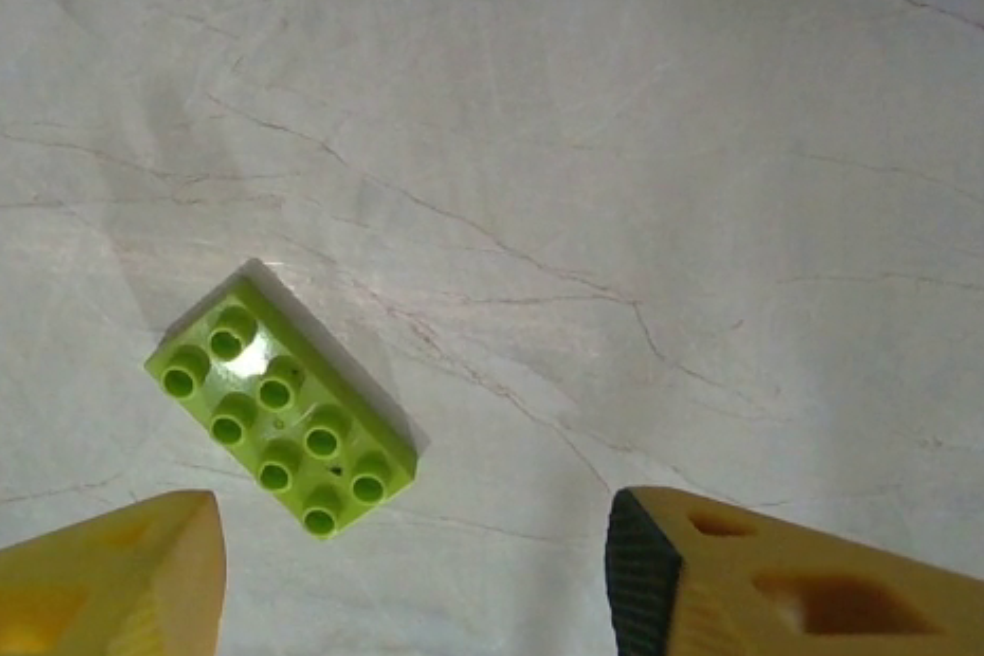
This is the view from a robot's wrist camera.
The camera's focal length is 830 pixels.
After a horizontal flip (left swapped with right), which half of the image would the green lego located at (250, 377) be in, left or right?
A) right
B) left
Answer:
A)
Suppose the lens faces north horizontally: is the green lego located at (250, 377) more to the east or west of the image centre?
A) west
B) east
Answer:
A)
